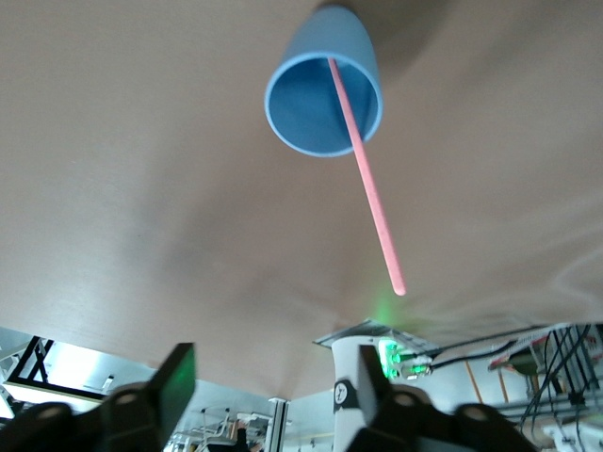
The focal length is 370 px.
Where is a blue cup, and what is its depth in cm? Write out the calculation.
Location: (304, 113)
Endpoints: (298, 150), (364, 29)
Size in the image = √((364 − 298)² + (150 − 29)²) = 138 px
True size ≈ 9.9 cm
Distance from the camera = focal length × true size / size in the image = 370 × 9.9 / 138 = 26.5 cm
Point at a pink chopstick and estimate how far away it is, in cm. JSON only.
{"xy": [392, 263], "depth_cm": 20.1}
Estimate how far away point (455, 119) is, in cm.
35.3
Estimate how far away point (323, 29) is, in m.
0.245
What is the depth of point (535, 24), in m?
0.281
